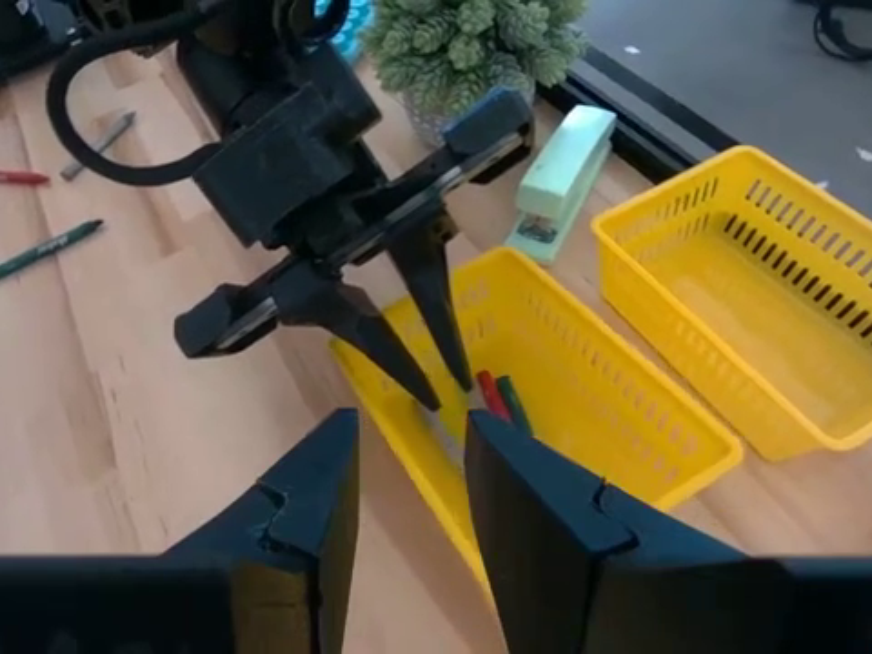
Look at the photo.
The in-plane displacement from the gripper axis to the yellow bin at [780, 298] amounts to 22 centimeters right and 4 centimeters down.
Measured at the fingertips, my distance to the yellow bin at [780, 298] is 32 centimeters.
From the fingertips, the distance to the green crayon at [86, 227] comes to 41 centimeters.
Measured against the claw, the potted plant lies right.
